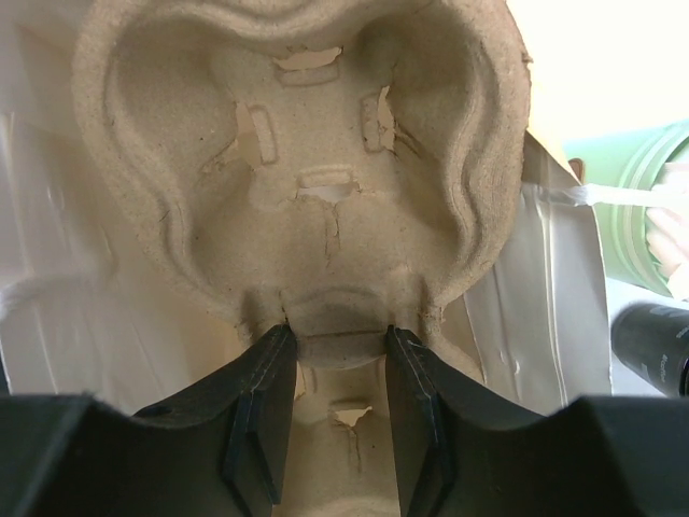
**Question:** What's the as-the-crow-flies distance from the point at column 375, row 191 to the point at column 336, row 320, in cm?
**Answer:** 5

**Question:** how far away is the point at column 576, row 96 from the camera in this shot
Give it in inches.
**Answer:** 14

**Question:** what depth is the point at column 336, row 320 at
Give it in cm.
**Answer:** 14

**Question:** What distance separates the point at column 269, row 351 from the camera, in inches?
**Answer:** 4

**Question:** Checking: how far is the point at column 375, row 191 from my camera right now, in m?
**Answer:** 0.15

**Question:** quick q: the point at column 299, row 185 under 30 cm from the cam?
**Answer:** yes

